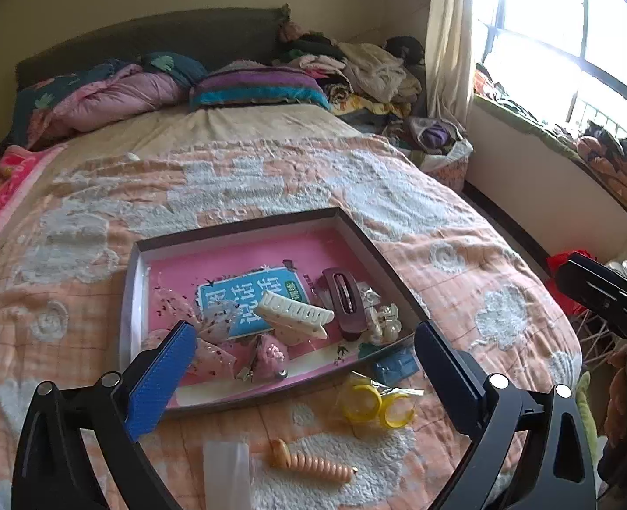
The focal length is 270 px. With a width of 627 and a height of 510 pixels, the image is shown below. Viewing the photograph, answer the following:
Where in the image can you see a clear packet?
(227, 477)

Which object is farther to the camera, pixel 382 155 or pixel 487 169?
pixel 487 169

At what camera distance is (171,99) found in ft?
3.100

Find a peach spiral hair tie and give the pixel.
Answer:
(312, 459)

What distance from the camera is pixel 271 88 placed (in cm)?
98.1

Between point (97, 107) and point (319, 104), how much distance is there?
1011mm

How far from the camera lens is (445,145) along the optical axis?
1327 millimetres

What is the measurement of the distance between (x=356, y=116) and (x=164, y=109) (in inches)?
43.74

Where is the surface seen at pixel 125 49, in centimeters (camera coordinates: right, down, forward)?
(-124.9, -138.1, 107.2)

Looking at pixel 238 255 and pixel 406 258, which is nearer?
pixel 238 255

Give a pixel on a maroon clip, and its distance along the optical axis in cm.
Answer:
(343,295), 28.9 cm

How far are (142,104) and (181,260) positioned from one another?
1023 mm

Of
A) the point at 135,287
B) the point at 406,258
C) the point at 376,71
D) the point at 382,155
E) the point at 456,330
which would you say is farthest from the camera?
the point at 376,71

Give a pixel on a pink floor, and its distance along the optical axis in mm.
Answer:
(234, 255), 348 mm

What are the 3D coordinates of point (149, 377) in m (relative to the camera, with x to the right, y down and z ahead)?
(-0.051, 0.039, 0.067)

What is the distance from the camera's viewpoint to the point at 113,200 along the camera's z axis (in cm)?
40.8

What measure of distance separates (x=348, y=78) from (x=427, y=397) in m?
1.715

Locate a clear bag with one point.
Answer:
(374, 402)

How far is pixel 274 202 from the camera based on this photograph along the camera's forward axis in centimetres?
46.2

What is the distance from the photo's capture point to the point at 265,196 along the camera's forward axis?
0.472m

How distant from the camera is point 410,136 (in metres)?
1.401

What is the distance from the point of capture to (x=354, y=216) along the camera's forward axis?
44.6 cm

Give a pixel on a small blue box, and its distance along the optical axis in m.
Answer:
(396, 365), 0.237 m
